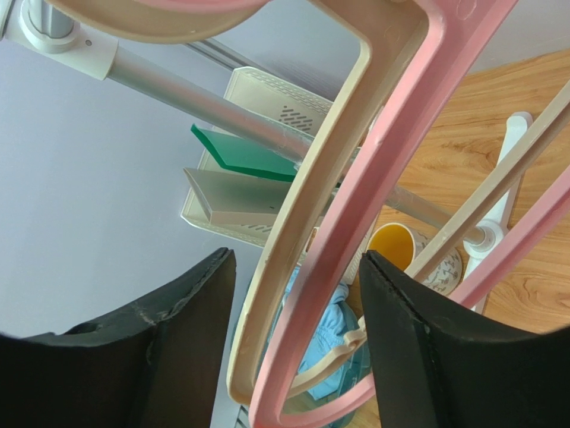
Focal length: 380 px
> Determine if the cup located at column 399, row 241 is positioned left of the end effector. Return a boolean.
False
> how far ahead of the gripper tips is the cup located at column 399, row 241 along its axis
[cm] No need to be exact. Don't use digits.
Twenty-four centimetres
